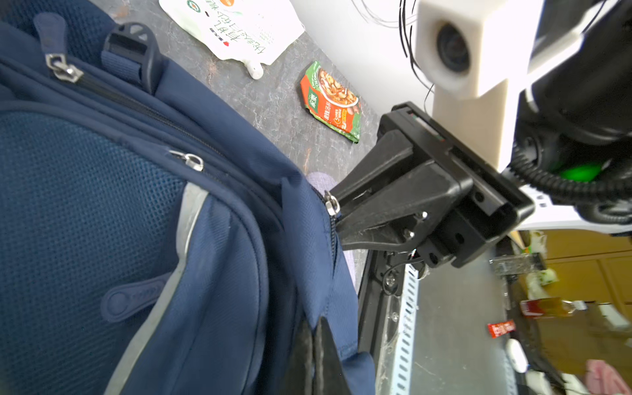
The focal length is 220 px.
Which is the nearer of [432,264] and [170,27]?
[432,264]

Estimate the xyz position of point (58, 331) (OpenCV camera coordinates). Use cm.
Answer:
(-10.4, 5.0, 9.0)

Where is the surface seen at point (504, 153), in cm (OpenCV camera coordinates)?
(9.6, -2.3, 11.1)

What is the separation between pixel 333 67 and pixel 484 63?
0.46m

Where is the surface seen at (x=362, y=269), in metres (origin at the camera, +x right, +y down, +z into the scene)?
(0.075, 0.100, 0.343)

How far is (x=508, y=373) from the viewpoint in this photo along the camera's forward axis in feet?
1.64

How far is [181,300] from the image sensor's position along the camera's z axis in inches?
3.65

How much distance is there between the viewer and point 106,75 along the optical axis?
126 mm

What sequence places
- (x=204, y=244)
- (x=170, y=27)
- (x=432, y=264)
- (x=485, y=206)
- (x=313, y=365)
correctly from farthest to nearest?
(x=170, y=27)
(x=432, y=264)
(x=485, y=206)
(x=204, y=244)
(x=313, y=365)

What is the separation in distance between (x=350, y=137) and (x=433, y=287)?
31.7 cm

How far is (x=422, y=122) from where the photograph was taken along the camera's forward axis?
146 mm

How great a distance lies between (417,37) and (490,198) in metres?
0.08

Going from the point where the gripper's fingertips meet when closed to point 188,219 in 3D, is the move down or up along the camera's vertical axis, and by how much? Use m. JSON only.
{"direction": "up", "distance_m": 0.043}

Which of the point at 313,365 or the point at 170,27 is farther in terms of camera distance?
the point at 170,27

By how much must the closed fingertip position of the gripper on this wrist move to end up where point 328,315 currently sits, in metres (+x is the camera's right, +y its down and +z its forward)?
(0.007, -0.001, 0.008)

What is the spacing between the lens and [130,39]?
13.5 centimetres

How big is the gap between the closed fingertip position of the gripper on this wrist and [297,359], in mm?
27

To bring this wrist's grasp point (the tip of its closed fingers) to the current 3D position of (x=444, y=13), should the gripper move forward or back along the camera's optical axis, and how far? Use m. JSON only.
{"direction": "back", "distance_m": 0.018}

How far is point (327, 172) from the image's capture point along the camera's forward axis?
0.37 metres

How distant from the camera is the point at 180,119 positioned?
128 mm

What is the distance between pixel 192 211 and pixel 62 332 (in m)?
0.07

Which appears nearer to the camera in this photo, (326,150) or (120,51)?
(120,51)

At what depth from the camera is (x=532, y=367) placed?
545 mm

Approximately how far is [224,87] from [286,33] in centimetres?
17.7

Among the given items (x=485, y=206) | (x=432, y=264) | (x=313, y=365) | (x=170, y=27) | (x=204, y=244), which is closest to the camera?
(x=313, y=365)

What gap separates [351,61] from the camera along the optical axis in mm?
523

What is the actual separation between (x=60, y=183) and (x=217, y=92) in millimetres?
234
